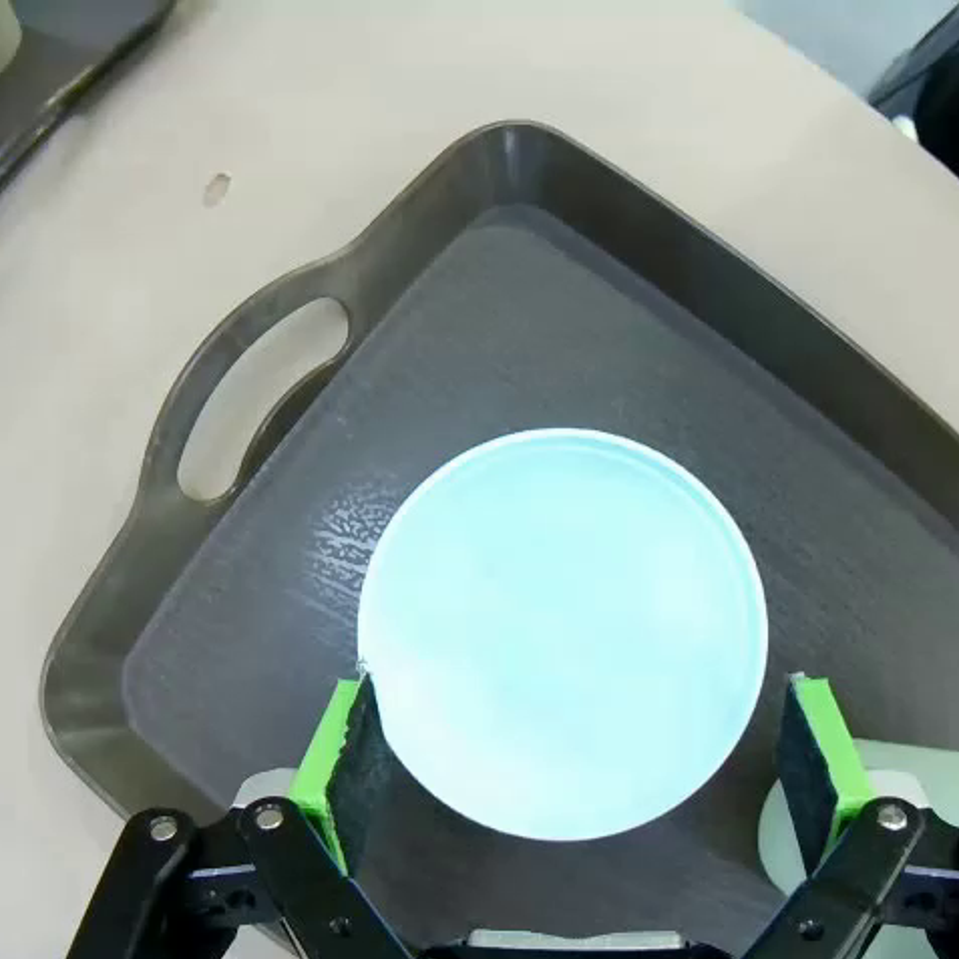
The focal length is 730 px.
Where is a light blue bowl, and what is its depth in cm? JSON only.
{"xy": [565, 632], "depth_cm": 19.5}
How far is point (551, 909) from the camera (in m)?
0.230
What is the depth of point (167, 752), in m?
0.221
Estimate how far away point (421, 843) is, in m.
0.228
